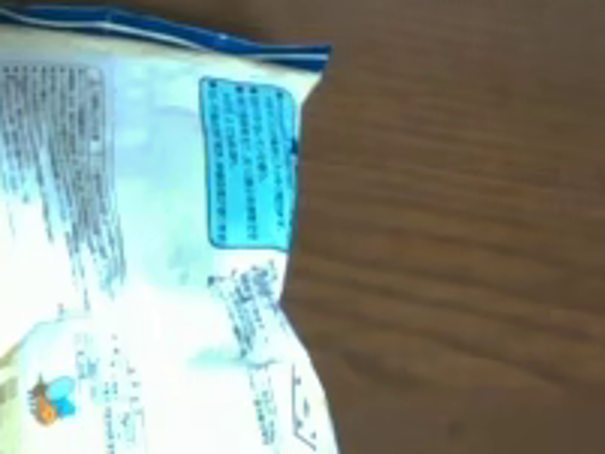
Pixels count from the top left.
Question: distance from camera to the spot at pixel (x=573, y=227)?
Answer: roughly 45.6 cm

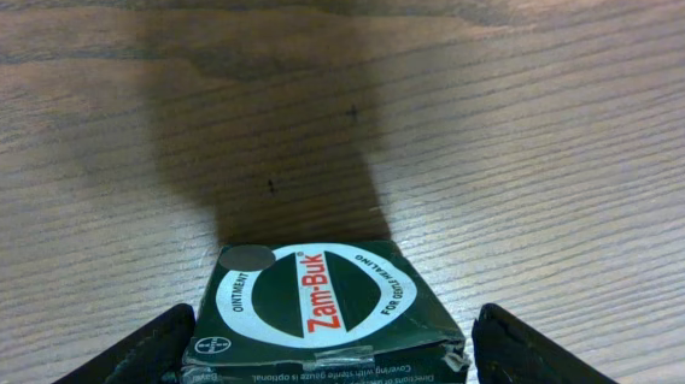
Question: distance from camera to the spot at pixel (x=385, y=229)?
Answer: roughly 14.6 cm

